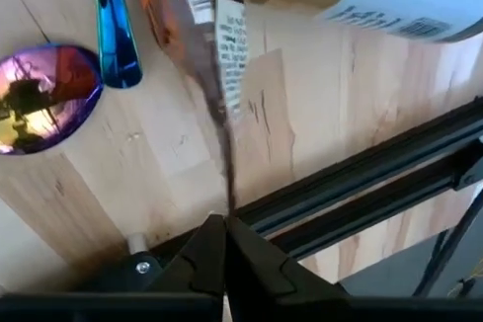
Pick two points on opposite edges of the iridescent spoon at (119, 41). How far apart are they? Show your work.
Actual span ≈ 1.5 cm
Edge pixels: (99, 43), (134, 40)
Span in the image = √((134 - 99)² + (43 - 40)²) = 35 px
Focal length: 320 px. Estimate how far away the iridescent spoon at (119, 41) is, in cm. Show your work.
Depth = focal length · actual span / span in the image = 320 · 1.5 / 35 = 13.7 cm
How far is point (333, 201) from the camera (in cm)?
24.9
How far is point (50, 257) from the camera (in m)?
0.21
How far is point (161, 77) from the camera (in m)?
0.17
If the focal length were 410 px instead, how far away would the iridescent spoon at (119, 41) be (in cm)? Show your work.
Depth = focal length · actual span / span in the image = 410 · 1.5 / 35 = 17.6 cm
